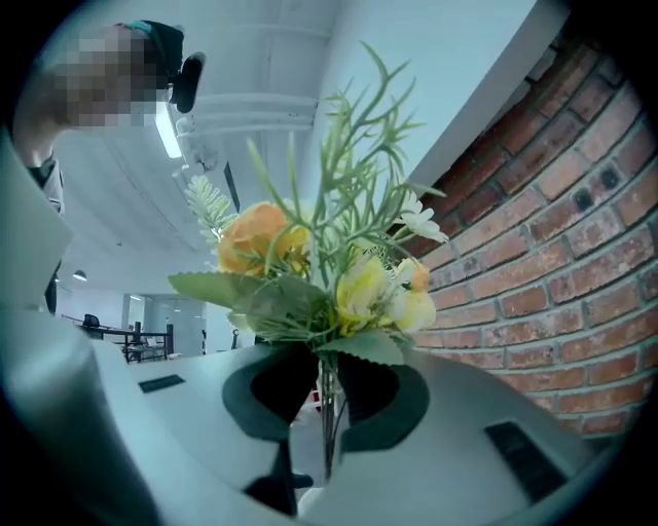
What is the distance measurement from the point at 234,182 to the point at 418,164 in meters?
2.62

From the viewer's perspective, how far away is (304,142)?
5.170 feet

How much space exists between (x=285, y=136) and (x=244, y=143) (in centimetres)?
55.5

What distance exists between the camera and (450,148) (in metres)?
0.24

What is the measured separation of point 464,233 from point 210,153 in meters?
2.51

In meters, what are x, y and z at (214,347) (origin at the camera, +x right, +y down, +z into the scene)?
(-2.914, 2.242, 3.077)

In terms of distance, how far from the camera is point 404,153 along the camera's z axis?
31.5cm

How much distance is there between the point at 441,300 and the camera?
39.0 cm

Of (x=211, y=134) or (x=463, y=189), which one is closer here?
(x=463, y=189)

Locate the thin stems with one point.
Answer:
[327, 421]

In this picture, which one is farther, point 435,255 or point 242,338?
point 242,338

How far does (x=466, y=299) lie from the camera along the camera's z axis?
31.6 centimetres

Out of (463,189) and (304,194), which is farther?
(304,194)

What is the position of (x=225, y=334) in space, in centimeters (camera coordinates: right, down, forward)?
(-264.0, 191.1, 328.6)

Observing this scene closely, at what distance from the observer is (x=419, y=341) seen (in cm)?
45.6

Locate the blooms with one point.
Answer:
[339, 288]

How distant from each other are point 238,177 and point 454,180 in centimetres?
259.9

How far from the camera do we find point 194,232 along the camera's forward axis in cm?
315.4

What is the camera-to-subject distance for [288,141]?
1605 millimetres
